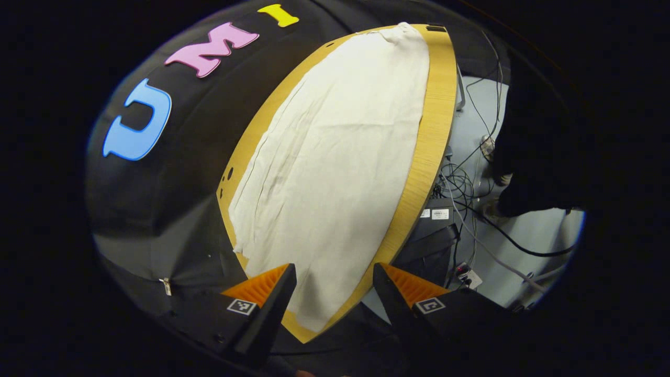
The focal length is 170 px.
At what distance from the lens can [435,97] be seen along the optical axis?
0.529ft

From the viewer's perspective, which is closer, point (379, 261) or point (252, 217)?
point (379, 261)

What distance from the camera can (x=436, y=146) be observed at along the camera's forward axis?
153 mm

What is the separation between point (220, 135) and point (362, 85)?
62.8 centimetres

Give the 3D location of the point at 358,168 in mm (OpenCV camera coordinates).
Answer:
(30, -32, 204)

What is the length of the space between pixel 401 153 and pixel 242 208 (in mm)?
377

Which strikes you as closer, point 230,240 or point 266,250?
point 266,250

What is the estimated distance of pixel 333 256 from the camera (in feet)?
0.612

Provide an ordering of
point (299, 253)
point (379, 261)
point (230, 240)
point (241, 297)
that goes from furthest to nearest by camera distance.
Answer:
point (230, 240) → point (299, 253) → point (379, 261) → point (241, 297)

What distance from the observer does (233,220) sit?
39.6 cm

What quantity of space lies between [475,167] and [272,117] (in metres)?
1.177

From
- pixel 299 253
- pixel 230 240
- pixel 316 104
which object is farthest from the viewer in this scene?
pixel 230 240

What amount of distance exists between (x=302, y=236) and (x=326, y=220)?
4.9cm

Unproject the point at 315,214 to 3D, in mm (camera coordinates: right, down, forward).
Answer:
(-26, 36, 222)

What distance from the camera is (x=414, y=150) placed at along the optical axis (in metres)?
0.169

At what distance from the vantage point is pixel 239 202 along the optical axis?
1.292 ft

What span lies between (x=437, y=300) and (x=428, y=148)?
0.536 feet

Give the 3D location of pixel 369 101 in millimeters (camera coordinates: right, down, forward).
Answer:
(54, -158, 223)

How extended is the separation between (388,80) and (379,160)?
17.2 centimetres

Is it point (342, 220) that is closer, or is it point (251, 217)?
point (342, 220)

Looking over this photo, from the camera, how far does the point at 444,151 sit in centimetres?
14.7

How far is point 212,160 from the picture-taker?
57.7cm

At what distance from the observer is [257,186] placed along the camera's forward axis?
13.40 inches
